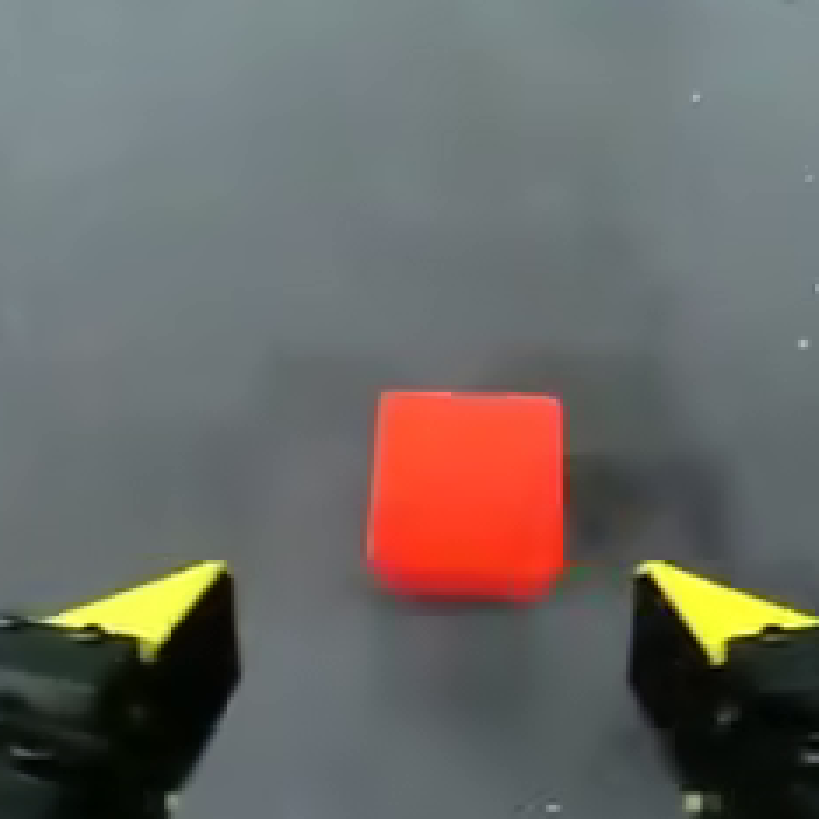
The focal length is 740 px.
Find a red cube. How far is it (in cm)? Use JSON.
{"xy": [463, 488], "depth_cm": 11.2}
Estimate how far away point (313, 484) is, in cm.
14.4
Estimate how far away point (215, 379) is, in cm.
15.5
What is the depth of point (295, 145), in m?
0.185
